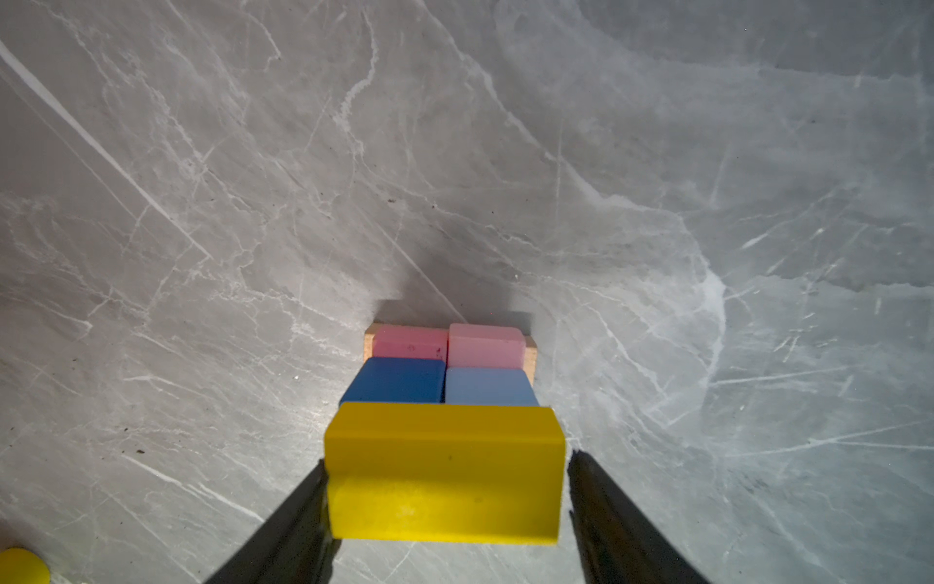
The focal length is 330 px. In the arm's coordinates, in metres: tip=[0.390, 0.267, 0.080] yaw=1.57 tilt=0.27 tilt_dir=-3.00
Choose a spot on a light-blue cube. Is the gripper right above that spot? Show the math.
Light-blue cube: at (488, 385)
Where the gripper would land: (452, 470)
Offset right in the image ≈ 0.011 m
Offset up in the image ≈ 0.014 m
Image right, in the arm's axes = (cos(yaw), sin(yaw)) = (cos(1.57), sin(1.57)) = (0.001, 1.000)
Image up, in the arm's axes = (-sin(yaw), cos(yaw)) = (-1.000, 0.001)
Move = offset right × image right + offset up × image up = 0.011 × (0.001, 1.000) + 0.014 × (-1.000, 0.001) = (-0.014, 0.011) m
Target = tip + move = (0.390, 0.267) + (-0.014, 0.011) = (0.376, 0.278) m
Distance to move = √((-0.014)² + 0.011²) = 0.018 m
Lined up (within 0.02 m)? 0.018 < 0.02, so yes
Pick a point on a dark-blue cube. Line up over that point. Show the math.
Dark-blue cube: at (394, 378)
Where the gripper would land: (452, 470)
Offset right in the image ≈ -0.020 m
Offset up in the image ≈ 0.017 m
Image right, in the arm's axes = (cos(yaw), sin(yaw)) = (cos(1.57), sin(1.57)) = (0.001, 1.000)
Image up, in the arm's axes = (-sin(yaw), cos(yaw)) = (-1.000, 0.001)
Move = offset right × image right + offset up × image up = -0.020 × (0.001, 1.000) + 0.017 × (-1.000, 0.001) = (-0.017, -0.020) m
Target = tip + move = (0.390, 0.267) + (-0.017, -0.020) = (0.373, 0.247) m
Distance to move = √((-0.017)² + (-0.020)²) = 0.026 m
Already lined up (within 0.02 m)? 0.026 ≥ 0.02, so no
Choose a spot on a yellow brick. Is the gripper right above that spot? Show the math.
Yellow brick: at (444, 470)
Where the gripper would land: (452, 470)
Offset right in the image ≈ -0.001 m
Offset up in the image ≈ 0.008 m
Image right, in the arm's axes = (cos(yaw), sin(yaw)) = (cos(1.57), sin(1.57)) = (0.001, 1.000)
Image up, in the arm's axes = (-sin(yaw), cos(yaw)) = (-1.000, 0.001)
Move = offset right × image right + offset up × image up = -0.001 × (0.001, 1.000) + 0.008 × (-1.000, 0.001) = (-0.008, -0.001) m
Target = tip + move = (0.390, 0.267) + (-0.008, -0.001) = (0.382, 0.266) m
Distance to move = √((-0.008)² + (-0.001)²) = 0.008 m
Lined up (within 0.02 m)? 0.008 < 0.02, so yes
